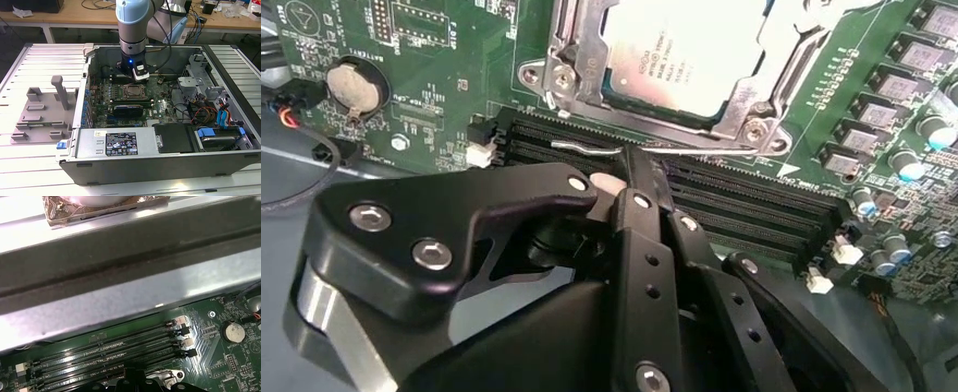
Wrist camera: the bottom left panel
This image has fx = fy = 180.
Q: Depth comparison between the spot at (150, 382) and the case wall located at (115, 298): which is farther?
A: The spot at (150, 382)
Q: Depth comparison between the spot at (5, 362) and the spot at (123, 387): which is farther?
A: The spot at (5, 362)
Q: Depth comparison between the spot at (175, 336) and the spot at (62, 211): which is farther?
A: The spot at (62, 211)
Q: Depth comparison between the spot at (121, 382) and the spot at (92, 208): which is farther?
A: The spot at (92, 208)
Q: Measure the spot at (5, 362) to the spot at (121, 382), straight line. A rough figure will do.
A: 13 cm
